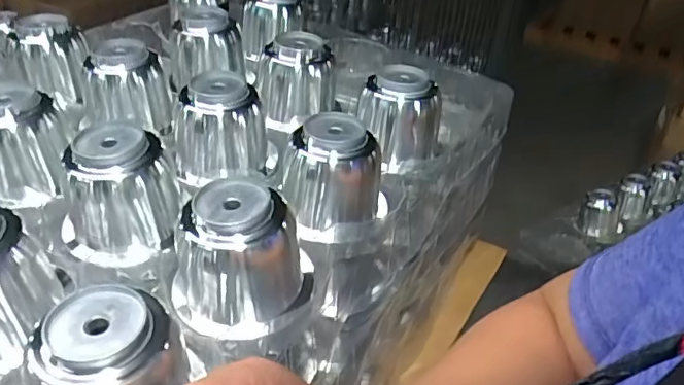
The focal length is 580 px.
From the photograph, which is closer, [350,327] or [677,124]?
[350,327]

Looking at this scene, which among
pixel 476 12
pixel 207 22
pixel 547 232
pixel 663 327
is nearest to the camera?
pixel 663 327

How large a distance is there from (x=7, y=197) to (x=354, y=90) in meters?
0.367

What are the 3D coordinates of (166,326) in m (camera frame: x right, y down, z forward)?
(-0.087, 0.066, 0.287)

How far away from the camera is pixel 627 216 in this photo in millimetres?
1250

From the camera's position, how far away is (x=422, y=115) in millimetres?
492

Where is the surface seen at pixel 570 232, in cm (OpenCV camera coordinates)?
(47.7, 8.3, 121.7)

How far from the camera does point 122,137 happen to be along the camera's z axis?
38.8cm

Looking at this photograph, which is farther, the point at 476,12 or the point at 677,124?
the point at 476,12

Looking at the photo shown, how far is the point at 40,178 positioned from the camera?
45.1 centimetres

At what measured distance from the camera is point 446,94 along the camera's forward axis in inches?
26.20

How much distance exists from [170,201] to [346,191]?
12.7 centimetres

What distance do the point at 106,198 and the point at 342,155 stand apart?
0.158 m

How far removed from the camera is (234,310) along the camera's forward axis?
34.8cm

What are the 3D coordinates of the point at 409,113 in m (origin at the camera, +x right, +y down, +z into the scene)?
(0.057, -0.067, 0.492)

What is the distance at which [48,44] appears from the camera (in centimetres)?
55.2

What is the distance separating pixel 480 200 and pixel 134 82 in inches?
14.85

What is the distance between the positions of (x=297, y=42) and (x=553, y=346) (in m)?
0.363

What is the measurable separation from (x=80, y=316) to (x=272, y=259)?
11.1cm

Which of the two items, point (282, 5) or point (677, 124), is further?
point (677, 124)

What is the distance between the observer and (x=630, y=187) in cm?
125.2

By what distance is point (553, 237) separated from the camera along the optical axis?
3.988 ft

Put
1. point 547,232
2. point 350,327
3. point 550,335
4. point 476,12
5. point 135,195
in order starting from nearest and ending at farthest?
point 550,335, point 135,195, point 350,327, point 547,232, point 476,12
